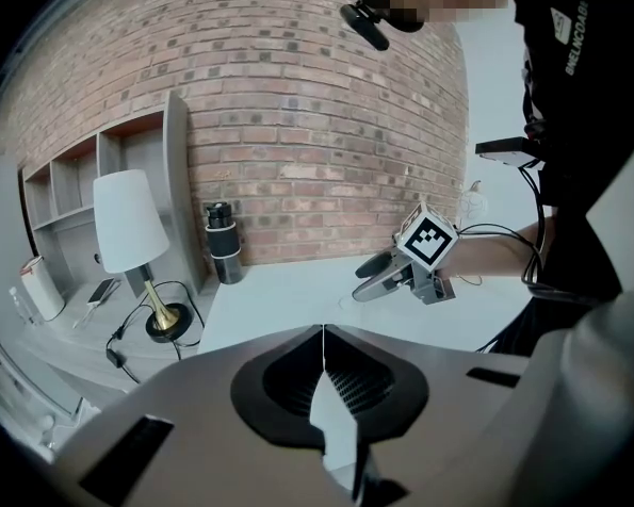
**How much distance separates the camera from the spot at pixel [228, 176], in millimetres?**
453 millimetres

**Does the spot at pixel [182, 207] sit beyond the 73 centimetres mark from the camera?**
No

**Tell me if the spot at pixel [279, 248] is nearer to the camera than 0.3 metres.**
No

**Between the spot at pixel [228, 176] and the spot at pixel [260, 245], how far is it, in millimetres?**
265 millimetres

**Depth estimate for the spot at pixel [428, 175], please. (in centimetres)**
65.0 centimetres

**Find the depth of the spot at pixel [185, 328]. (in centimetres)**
32.9 centimetres

